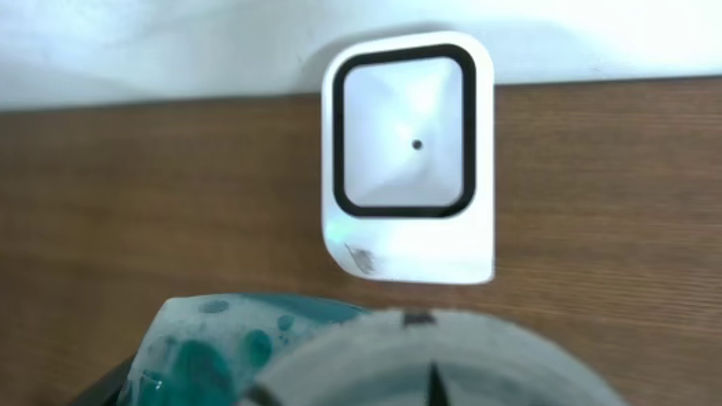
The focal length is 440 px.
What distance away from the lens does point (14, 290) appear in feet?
1.226

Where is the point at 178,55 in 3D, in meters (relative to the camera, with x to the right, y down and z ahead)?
(-0.140, -0.112, 0.331)

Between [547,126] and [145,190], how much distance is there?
312 millimetres

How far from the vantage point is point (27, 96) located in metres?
0.430

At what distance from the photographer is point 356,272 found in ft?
0.899

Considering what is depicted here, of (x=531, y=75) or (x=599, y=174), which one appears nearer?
(x=599, y=174)

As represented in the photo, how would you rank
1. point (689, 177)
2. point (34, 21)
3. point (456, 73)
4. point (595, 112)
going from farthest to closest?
point (34, 21)
point (595, 112)
point (689, 177)
point (456, 73)

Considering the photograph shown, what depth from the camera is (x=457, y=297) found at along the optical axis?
26.7 centimetres

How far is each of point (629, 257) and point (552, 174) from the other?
0.204 ft

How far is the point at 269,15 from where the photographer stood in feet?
0.924

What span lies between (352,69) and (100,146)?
0.944 feet

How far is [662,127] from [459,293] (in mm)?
151

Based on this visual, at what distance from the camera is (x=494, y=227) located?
0.273 m

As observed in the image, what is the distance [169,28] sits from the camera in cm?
30.5

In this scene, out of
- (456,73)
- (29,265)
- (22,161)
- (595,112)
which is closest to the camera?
(456,73)

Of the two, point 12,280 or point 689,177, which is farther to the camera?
point 12,280

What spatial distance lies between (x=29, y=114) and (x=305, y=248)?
1.200 ft

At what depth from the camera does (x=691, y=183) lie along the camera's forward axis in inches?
9.92

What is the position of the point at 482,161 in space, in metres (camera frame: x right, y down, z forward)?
(0.058, -0.020, 0.216)

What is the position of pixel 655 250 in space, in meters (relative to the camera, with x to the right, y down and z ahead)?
(0.159, 0.026, 0.246)

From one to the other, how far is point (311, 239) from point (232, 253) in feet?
0.208

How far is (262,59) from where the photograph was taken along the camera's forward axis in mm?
321

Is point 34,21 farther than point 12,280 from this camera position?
No
